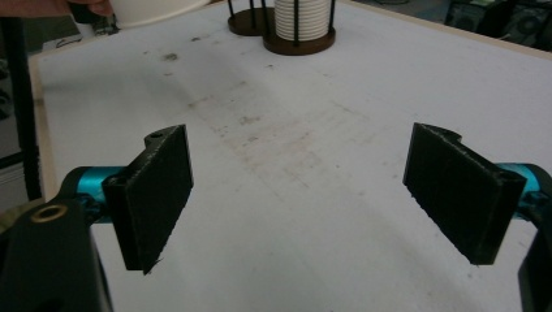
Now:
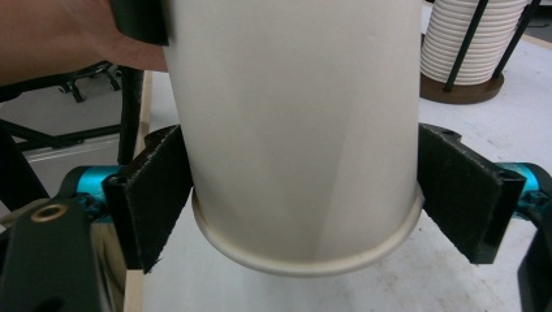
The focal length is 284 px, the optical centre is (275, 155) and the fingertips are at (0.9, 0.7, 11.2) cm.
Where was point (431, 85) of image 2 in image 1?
[284, 43]
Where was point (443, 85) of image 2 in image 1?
[292, 42]
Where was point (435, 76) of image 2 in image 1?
[284, 35]
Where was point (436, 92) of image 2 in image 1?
[288, 48]
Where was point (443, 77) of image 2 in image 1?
[290, 36]
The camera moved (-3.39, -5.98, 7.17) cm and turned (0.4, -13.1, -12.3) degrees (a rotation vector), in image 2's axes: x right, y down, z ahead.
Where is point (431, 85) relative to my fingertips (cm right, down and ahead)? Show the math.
Match in image 1: (284, 43)
Lens distortion: small
Corrected for the turn = (284, 43) rotated by (-0.4, 13.1, 12.3) degrees = (375, 52)
Disparity in x = 375 − 431 = -56 px
Pixels from centre = 375 − 275 = 100 px
Depth = (focal length × move right − pixels from centre × move ahead) / disparity = (284 × (-3.39) − 100 × 7.17) / (-56) = (-962.76 − 717) / (-56) = -1679.76 / (-56) = 30.0 cm
Right of the camera ≈ 16.6 cm
Down from the camera ≈ -7.5 cm
From the fingertips = (right, down, depth) − fingertips = (16.6, -7.5, 30.0) − (0.9, 0.7, 11.2) = (15.7, -8.2, 18.8) cm
Between the fingers? no
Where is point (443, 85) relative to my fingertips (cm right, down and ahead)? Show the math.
Match in image 1: (292, 42)
Lens distortion: small
Corrected for the turn = (292, 42) rotated by (-0.4, 13.1, 12.3) degrees = (384, 52)
Disparity in x = 384 − 443 = -59 px
Pixels from centre = 384 − 275 = 109 px
Depth = (focal length × move right − pixels from centre × move ahead) / disparity = (284 × (-3.39) − 109 × 7.17) / (-59) = (-962.76 − 781.53) / (-59) = -1744.29 / (-59) = 29.6 cm
Right of the camera ≈ 17.7 cm
Down from the camera ≈ -7.4 cm
From the fingertips = (right, down, depth) − fingertips = (17.7, -7.4, 29.6) − (0.9, 0.7, 11.2) = (16.8, -8.1, 18.4) cm
Between the fingers? no
